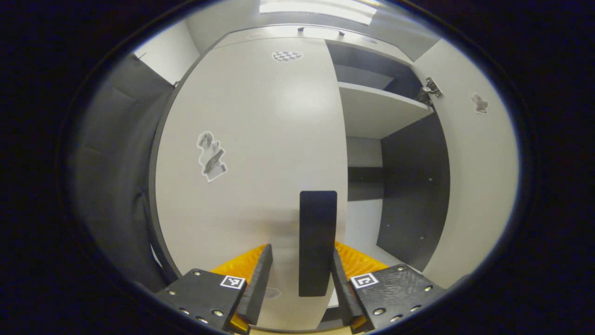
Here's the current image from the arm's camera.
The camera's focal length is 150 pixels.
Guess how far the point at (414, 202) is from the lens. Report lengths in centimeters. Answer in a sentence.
From where the picture was taken, the point at (414, 202) is about 28.0 centimeters away.
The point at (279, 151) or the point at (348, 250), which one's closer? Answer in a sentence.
Of the point at (348, 250) and the point at (279, 151), the shallower in depth is the point at (348, 250).
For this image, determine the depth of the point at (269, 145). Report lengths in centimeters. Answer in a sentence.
Looking through the camera, the point at (269, 145) is about 16.8 centimeters away.
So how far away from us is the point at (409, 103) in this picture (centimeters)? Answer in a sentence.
The range from the camera to the point at (409, 103) is 19.1 centimeters.
